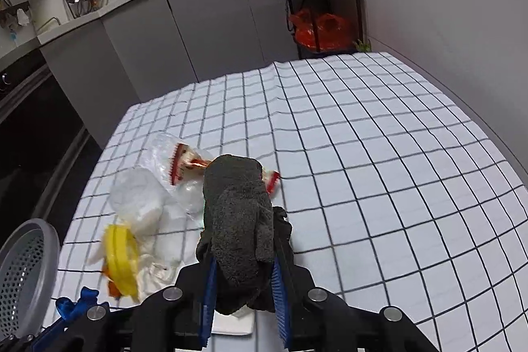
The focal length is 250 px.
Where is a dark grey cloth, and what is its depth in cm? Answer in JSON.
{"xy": [238, 220], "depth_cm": 12.0}
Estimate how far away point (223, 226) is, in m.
0.118
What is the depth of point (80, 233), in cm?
32.0
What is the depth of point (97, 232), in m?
0.313
